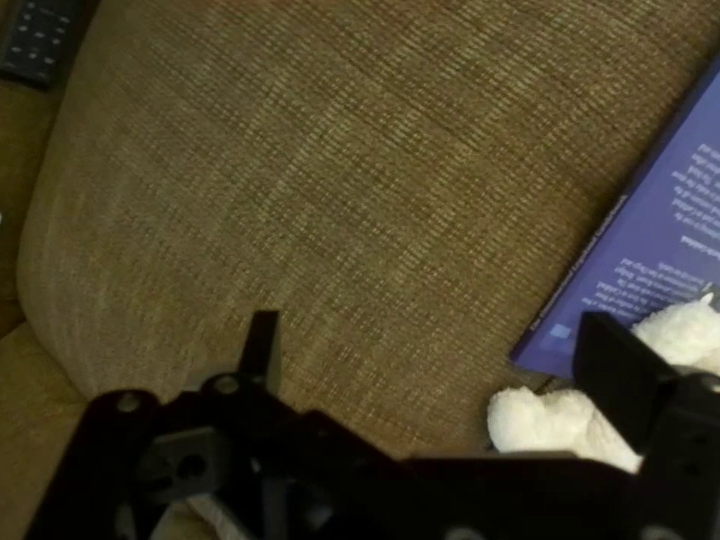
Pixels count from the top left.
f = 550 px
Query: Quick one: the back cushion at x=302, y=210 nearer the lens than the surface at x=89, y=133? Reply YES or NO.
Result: YES
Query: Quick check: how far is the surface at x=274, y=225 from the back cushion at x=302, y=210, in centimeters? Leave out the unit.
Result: 2.1
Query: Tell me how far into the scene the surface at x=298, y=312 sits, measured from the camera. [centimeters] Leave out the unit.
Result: 33.3
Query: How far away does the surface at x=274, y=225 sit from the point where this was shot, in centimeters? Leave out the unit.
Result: 33.3
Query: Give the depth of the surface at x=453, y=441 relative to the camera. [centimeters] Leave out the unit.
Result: 34.2
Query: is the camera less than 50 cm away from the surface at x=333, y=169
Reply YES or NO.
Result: YES
